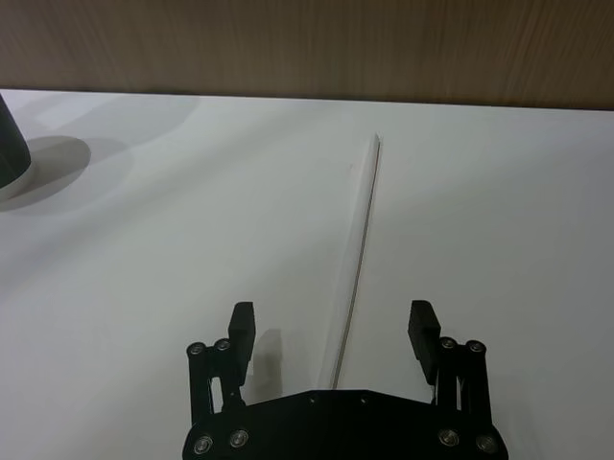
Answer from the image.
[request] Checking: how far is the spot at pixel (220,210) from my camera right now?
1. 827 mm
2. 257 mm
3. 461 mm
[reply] 2
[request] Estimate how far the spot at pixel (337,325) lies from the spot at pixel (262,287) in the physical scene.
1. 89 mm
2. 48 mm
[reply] 2
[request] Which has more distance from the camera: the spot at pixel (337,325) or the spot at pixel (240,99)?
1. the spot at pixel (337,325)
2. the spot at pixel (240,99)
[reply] 2
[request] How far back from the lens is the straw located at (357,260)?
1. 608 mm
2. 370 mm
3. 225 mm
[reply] 3
